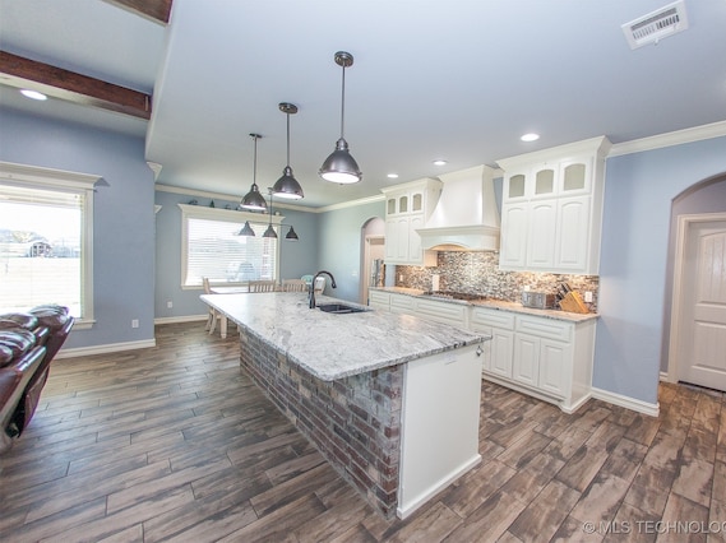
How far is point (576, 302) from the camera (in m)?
3.40
